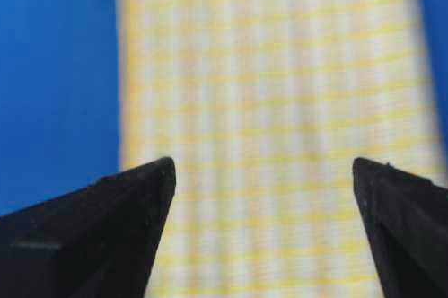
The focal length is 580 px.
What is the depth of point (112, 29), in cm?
28.6
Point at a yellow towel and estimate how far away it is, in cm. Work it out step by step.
Location: (272, 56)
Endpoints: (123, 136), (435, 127)
Size in the image = √((435 − 123)² + (136 − 127)²) = 312 px
Physical size ≈ 14.0 cm
Depth = focal length × physical size / size in the image = 580 × 14.0 / 312 = 26.0 cm
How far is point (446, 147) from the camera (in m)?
0.245
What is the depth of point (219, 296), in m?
0.245
